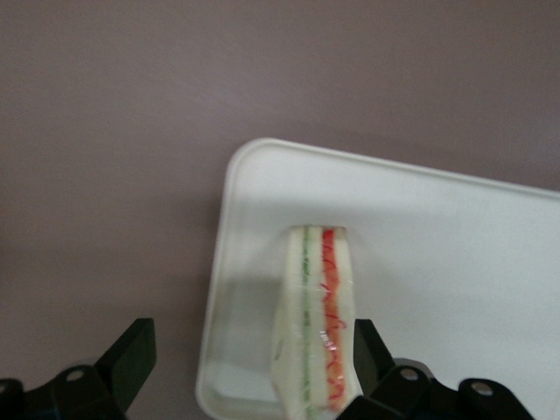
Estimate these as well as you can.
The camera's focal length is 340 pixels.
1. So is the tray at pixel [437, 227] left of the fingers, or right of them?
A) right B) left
A)
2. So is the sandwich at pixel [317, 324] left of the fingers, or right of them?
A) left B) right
B)
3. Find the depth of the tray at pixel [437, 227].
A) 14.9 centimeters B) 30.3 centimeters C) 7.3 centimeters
B)
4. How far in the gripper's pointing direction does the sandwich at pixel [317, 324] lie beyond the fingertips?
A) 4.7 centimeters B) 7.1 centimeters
B)
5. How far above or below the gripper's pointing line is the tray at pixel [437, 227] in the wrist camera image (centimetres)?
Up 1.7 centimeters
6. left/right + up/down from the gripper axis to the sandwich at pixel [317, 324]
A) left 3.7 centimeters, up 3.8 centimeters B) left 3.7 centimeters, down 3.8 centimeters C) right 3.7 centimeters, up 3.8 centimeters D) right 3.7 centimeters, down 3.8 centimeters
D)
